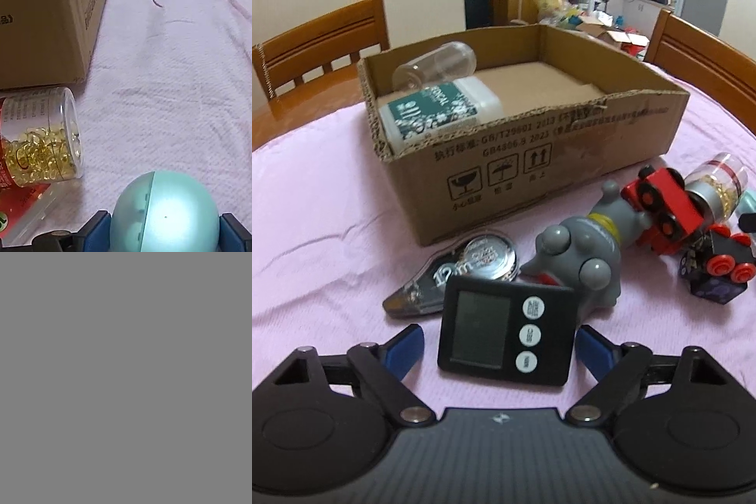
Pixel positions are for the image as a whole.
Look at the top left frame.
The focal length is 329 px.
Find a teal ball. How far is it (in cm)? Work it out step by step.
Position in the image: (165, 230)
Edges: (110, 226), (219, 233)
Span in pixels = √((219 - 110)² + (233 - 226)²) = 109 px
Real span ≈ 4.3 cm
Depth = focal length × real span / span in pixels = 329 × 4.3 / 109 = 13.0 cm
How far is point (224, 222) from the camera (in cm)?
12.7
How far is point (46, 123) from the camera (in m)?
0.14
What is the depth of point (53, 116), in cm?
13.7
